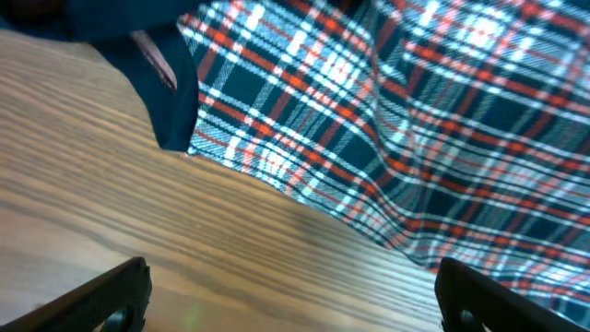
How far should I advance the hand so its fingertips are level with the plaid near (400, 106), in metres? 0.097 metres
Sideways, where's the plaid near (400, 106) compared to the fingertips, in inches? right by 2.4 inches
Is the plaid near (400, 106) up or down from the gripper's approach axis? up
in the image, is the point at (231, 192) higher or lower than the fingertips higher
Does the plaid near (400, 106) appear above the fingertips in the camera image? yes
